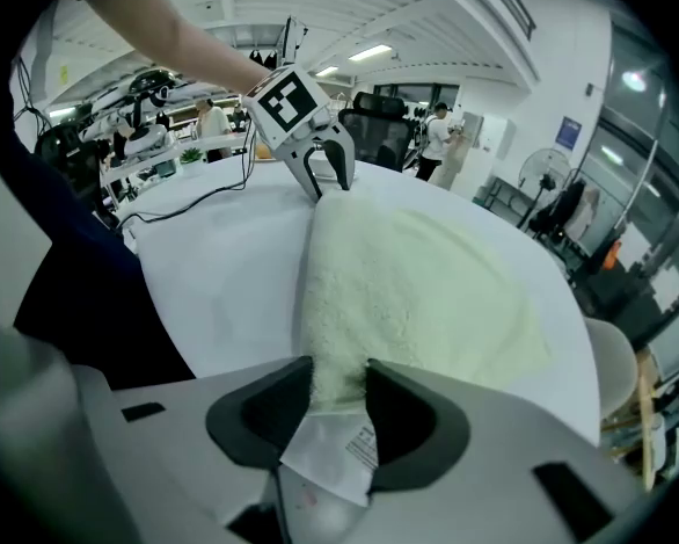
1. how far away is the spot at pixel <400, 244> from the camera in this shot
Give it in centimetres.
18.7 cm
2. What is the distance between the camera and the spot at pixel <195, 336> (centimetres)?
12.0 cm
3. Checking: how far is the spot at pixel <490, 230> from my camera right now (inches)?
13.0 in
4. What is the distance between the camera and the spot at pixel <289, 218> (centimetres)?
25.6 cm
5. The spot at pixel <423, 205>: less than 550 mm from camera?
Yes
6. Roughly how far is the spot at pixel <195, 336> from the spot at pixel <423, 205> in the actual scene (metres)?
0.433 m
